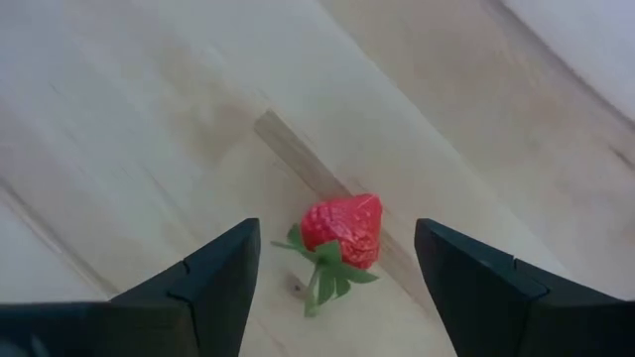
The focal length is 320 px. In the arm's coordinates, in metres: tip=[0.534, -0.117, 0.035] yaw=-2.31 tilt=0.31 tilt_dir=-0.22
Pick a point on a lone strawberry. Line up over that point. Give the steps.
Lone strawberry: pixel (341, 231)
Going straight down, the gripper lands at: (348, 224)
Offset right in the picture ≈ -0.002 m
Offset up in the picture ≈ -0.002 m
Picture right, in the arm's axes = (cos(yaw), sin(yaw)) = (cos(-2.31), sin(-2.31)) = (-0.674, -0.739)
Picture up, in the arm's axes = (-sin(yaw), cos(yaw)) = (0.739, -0.674)
Move = offset right * picture right + offset up * picture up = -0.002 * (-0.674, -0.739) + (-0.002) * (0.739, -0.674) = (0.000, 0.003) m
Goal = tip + move = (0.534, -0.117) + (0.000, 0.003) = (0.534, -0.114) m
Length of the move = sqrt(0.000^2 + 0.003^2) = 0.003 m
Lined up already (within 0.02 m)? 0.003 < 0.02, so yes
